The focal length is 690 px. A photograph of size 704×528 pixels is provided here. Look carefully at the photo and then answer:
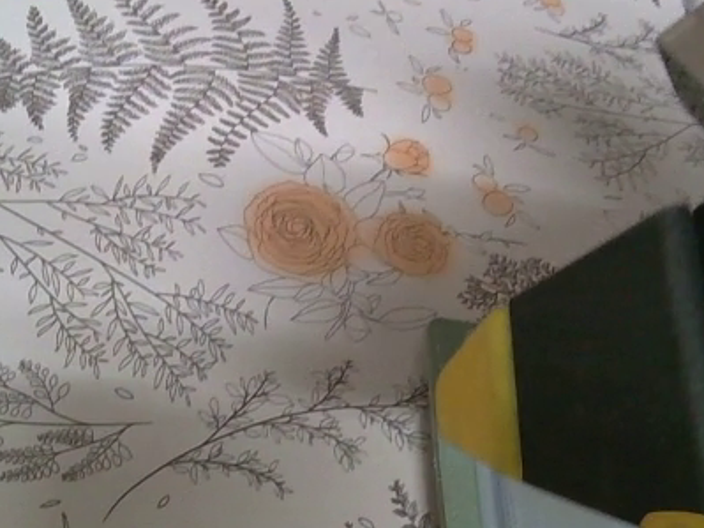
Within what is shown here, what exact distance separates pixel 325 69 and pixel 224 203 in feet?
0.27

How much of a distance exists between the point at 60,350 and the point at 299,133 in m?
0.12

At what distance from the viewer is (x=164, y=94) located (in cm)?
25.8

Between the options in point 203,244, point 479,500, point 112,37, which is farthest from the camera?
point 112,37

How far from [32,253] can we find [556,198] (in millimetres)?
197

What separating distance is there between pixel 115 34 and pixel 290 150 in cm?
8.5

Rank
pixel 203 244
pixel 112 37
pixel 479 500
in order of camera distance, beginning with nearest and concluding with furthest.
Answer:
pixel 479 500
pixel 203 244
pixel 112 37

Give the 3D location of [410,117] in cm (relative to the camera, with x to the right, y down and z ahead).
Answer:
(2.3, -5.9, 28.4)

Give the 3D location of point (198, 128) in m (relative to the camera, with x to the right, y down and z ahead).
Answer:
(-0.057, -0.050, 0.254)

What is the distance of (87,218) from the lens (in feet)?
0.73

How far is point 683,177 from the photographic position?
30.8 centimetres

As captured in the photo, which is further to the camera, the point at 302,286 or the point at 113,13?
the point at 113,13

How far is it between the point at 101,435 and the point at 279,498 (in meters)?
0.05

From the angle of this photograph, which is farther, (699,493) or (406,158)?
(406,158)

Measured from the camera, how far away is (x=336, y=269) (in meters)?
0.24

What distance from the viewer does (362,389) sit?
0.22 metres

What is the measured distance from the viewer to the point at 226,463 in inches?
7.64

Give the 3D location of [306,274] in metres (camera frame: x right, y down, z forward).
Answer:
(-0.016, 0.004, 0.234)

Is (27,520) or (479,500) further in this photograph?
(479,500)

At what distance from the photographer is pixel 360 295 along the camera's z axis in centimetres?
23.5

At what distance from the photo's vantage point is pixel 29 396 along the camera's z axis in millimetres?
189

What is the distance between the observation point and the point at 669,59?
175 mm

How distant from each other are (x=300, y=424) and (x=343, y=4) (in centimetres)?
19.4
